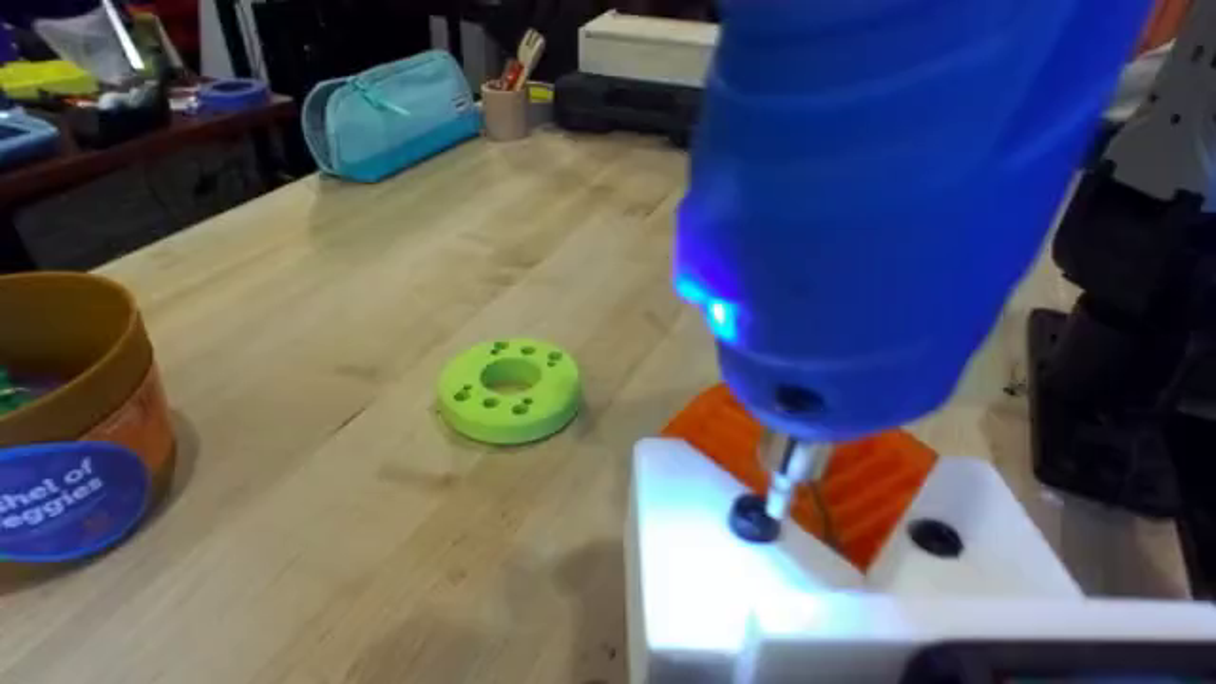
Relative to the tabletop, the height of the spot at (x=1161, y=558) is 0.0 cm.
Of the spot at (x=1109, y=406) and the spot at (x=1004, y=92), the spot at (x=1109, y=406) is lower.
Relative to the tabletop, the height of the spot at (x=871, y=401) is 22.6 cm.
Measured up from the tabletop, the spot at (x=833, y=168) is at 25.7 cm.
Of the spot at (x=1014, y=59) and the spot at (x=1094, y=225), the spot at (x=1094, y=225) is lower.
